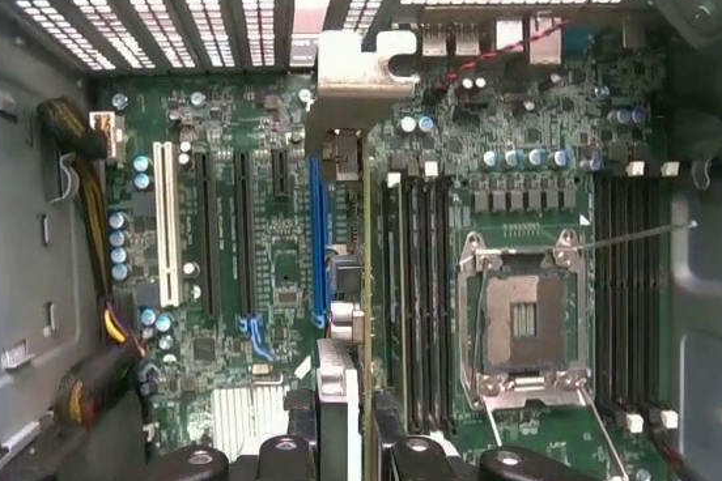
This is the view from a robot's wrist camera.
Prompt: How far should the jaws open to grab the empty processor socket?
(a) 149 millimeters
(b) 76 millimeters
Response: (b)

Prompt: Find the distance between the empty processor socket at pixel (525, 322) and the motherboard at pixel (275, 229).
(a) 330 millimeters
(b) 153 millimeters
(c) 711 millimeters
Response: (b)

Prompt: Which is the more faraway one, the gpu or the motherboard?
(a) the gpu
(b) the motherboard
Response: (b)

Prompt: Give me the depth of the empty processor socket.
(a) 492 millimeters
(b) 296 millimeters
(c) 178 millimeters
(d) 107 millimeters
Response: (b)

